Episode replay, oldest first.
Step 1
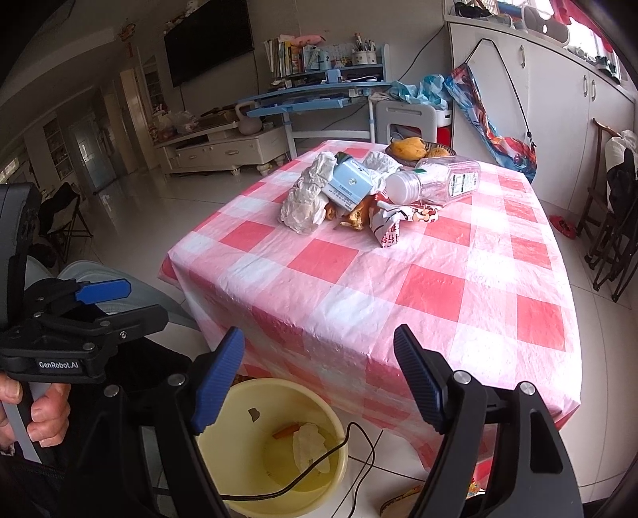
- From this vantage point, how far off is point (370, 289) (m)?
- approximately 0.211 metres
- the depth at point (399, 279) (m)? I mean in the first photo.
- approximately 0.216 metres
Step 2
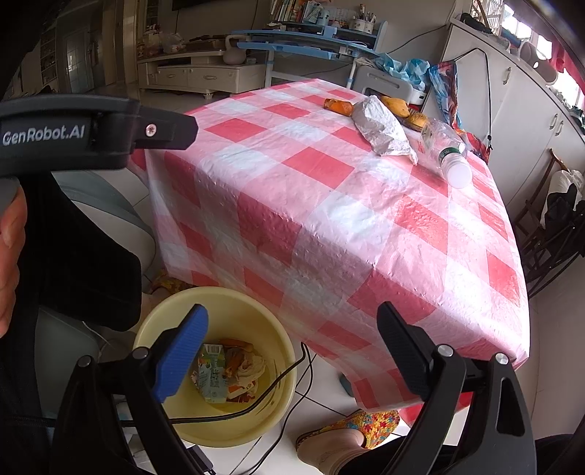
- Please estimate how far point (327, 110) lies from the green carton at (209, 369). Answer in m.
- approximately 0.527 metres
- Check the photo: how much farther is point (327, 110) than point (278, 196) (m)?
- approximately 0.161 metres
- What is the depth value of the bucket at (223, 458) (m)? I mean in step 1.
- approximately 0.288 metres
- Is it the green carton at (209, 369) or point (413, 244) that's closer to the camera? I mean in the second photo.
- point (413, 244)
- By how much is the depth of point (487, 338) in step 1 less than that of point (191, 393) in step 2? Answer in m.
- 0.191 metres
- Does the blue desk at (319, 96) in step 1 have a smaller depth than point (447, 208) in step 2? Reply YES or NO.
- NO
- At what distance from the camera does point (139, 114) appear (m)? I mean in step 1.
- approximately 2.373 metres
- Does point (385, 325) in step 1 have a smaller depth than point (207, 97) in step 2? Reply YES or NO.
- YES
